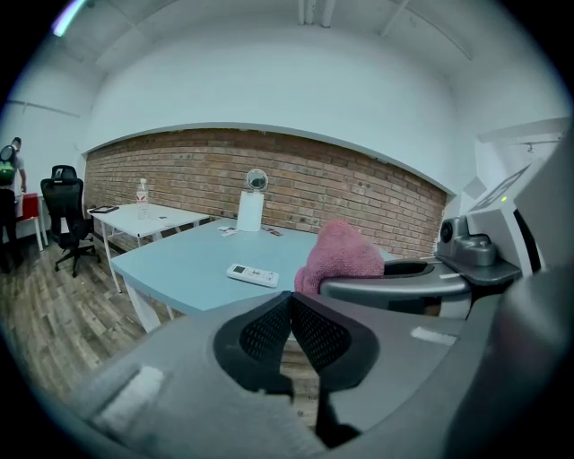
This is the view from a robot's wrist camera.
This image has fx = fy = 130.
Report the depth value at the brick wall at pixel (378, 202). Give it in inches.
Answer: 37.7 inches
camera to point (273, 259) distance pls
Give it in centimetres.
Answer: 46.2 centimetres
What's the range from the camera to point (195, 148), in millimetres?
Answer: 882 millimetres
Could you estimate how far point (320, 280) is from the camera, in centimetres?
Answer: 10.6 centimetres
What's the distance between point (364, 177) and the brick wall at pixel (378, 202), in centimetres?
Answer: 22.8 centimetres
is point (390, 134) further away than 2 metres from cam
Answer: No
